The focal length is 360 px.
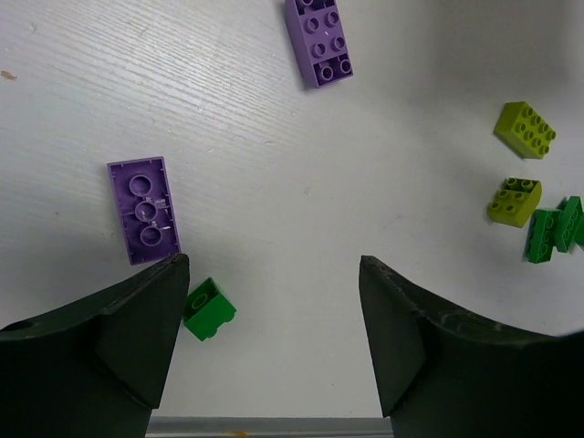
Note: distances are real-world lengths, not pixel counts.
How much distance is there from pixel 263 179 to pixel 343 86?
9.7 cm

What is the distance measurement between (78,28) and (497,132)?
0.366m

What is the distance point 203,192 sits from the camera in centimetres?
25.2

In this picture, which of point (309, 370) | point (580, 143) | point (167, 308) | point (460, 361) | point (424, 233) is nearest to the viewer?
point (460, 361)

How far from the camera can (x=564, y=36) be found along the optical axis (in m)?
0.370

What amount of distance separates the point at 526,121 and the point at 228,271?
1.044 ft

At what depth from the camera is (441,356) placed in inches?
2.81

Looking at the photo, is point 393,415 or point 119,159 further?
point 119,159

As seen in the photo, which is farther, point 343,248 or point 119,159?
point 343,248

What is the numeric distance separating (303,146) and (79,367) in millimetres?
229

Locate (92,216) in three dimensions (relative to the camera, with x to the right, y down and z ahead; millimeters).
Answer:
(-122, -4, 226)

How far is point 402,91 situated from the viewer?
0.993 feet

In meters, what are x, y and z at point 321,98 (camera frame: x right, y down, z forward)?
(0.028, -0.095, 0.273)

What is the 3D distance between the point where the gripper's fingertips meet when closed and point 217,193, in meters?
0.121

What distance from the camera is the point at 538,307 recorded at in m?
0.463

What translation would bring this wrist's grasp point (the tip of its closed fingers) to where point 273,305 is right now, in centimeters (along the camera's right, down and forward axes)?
(-0.4, 5.2, 14.7)

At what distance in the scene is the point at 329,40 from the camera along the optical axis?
24.7 cm

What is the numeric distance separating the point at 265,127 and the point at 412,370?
0.684ft

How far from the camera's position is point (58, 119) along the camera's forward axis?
20.8cm

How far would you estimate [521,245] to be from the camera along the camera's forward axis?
41.8cm

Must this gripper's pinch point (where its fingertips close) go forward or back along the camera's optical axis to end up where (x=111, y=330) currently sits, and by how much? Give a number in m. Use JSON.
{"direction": "back", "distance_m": 0.065}

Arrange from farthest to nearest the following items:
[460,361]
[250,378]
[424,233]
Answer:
1. [424,233]
2. [250,378]
3. [460,361]

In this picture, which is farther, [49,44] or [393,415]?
[49,44]

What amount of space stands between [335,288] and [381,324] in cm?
20.7

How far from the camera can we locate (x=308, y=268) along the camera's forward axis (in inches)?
11.90

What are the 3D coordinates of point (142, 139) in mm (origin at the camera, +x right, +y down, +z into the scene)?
(-91, -53, 229)

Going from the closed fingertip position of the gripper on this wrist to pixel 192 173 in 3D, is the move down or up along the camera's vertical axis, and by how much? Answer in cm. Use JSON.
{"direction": "up", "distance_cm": 5.0}
